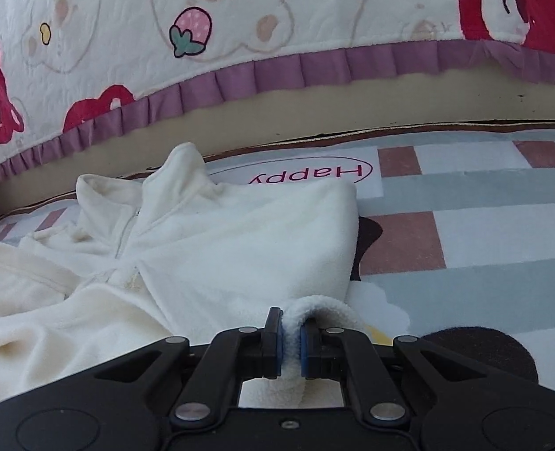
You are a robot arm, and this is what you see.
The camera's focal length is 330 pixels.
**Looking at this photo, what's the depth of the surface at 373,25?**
0.331 m

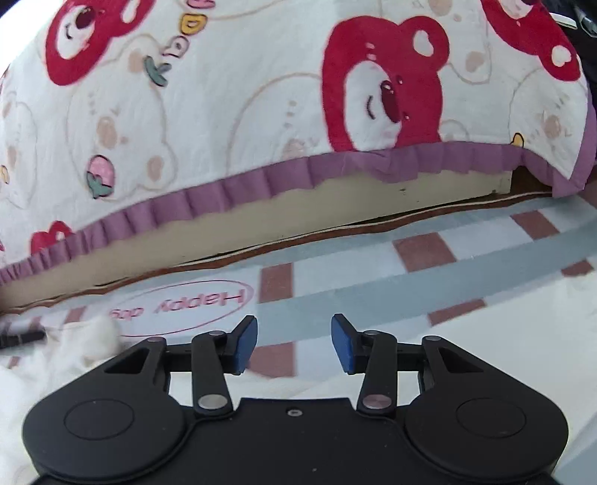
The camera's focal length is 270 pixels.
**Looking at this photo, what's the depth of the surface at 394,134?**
0.300 m

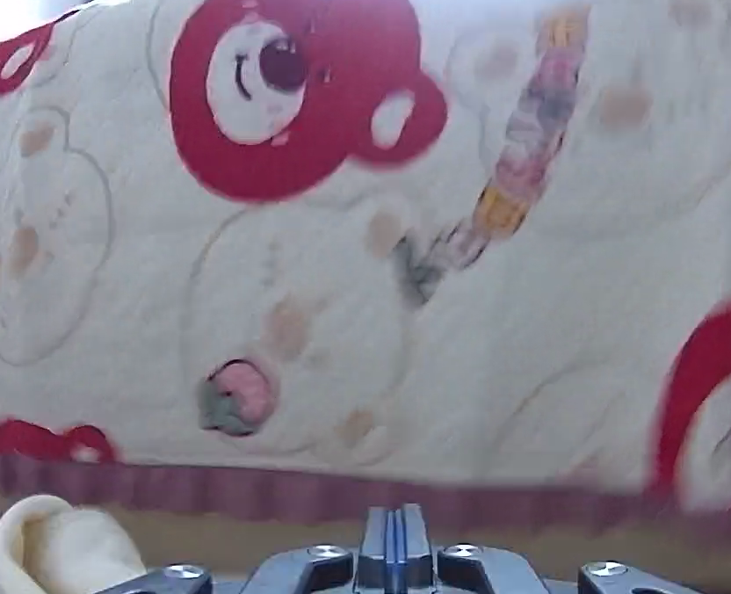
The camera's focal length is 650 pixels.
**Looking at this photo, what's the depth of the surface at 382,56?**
0.469 m

